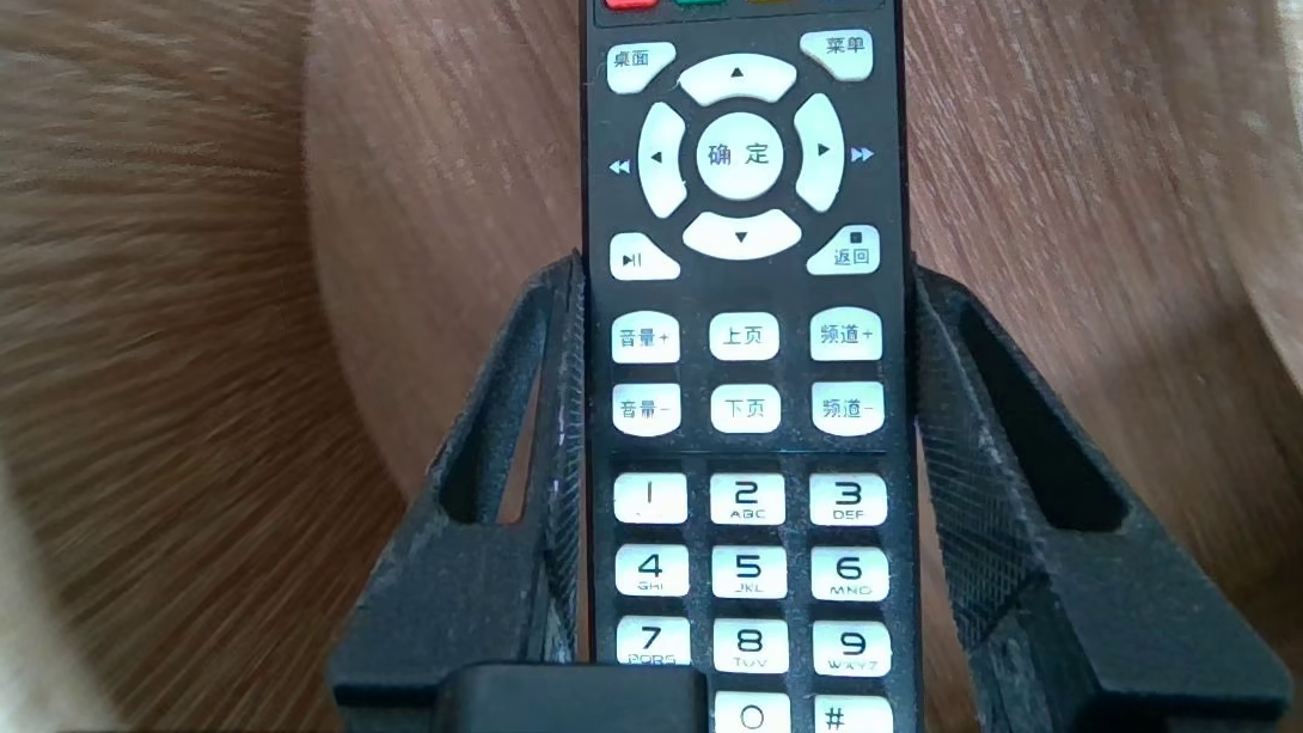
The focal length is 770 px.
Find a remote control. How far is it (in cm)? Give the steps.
Location: (744, 169)
Edges: (589, 305), (905, 299)
Size in pixels = sqrt((905 - 589)^2 + (305 - 299)^2) = 316 px
Actual size: about 4.4 cm
Depth = focal length * actual size / size in pixels = 770 * 4.4 / 316 = 10.7 cm
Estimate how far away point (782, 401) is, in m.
0.11
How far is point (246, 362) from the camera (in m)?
0.15
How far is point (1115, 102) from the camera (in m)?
0.19
